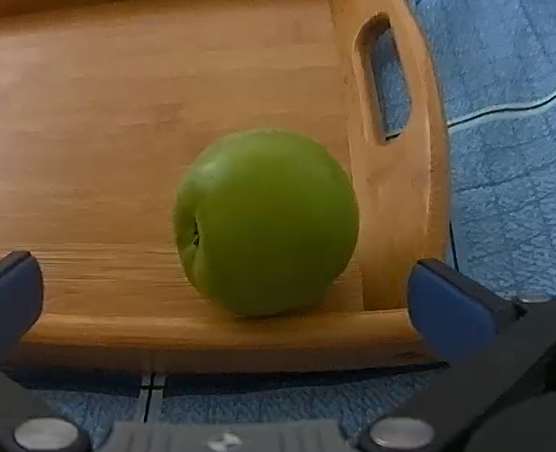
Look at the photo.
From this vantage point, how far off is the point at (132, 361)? Looks like 19.4 cm.
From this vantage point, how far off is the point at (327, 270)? Looks like 18.3 cm.
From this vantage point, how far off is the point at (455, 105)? Looks like 27.0 cm.
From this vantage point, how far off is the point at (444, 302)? Looks like 11.7 cm.
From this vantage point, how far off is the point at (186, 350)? Looks like 18.7 cm.
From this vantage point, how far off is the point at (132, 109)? Looks like 28.7 cm.
